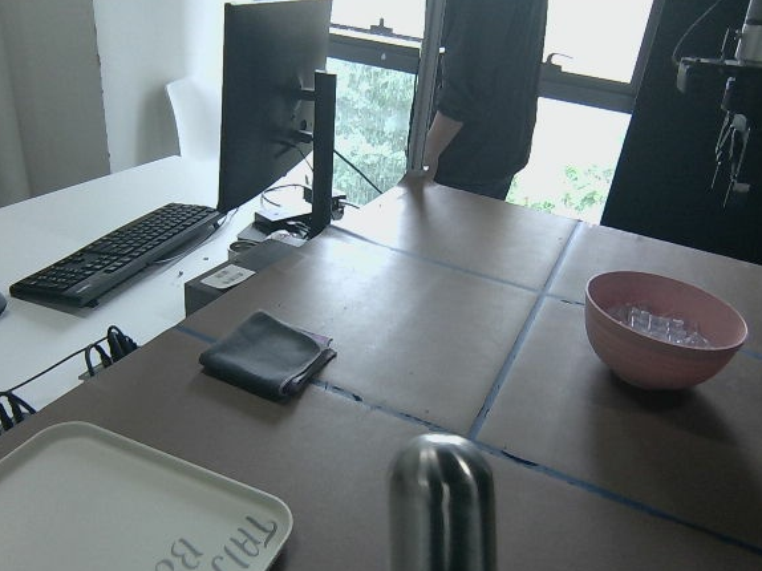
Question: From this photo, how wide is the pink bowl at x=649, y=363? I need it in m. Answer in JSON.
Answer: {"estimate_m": 0.196}

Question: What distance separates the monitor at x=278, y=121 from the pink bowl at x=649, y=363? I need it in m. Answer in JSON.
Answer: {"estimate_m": 0.799}

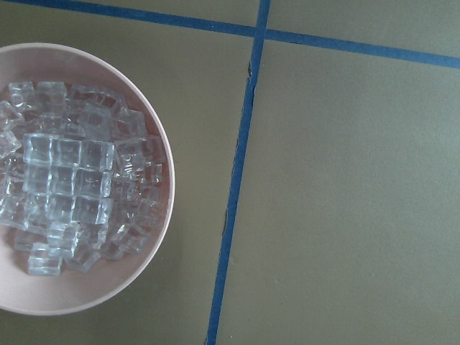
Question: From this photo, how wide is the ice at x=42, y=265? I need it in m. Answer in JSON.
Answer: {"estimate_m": 0.028}

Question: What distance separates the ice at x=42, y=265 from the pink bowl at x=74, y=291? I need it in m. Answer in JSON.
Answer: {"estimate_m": 0.041}

